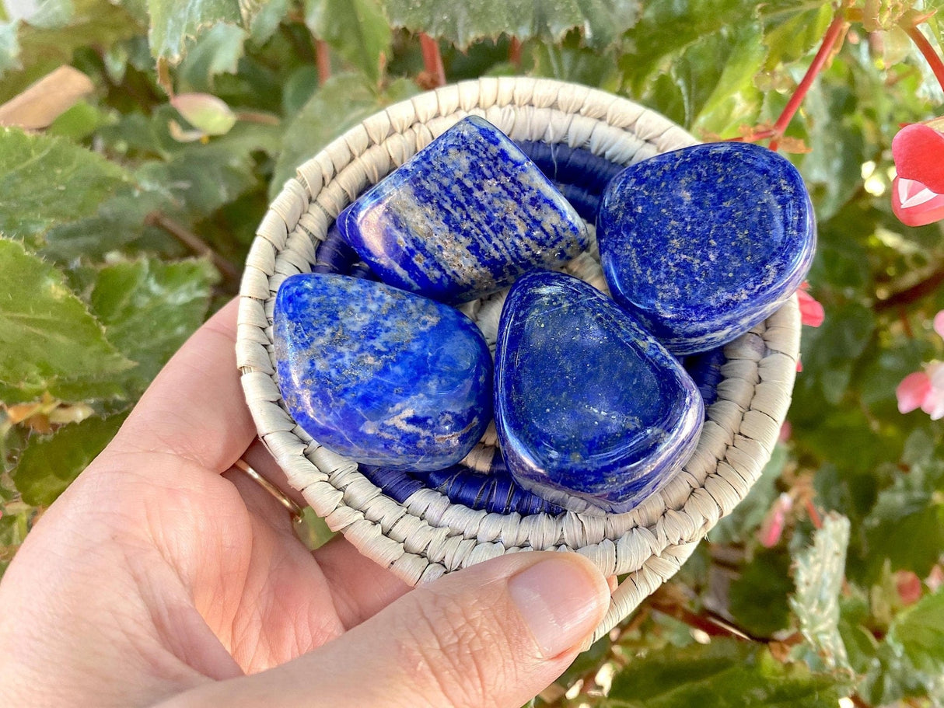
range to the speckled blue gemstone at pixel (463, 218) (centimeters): 17
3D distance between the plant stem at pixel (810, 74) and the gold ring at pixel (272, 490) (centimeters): 14
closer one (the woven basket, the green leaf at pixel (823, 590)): woven basket
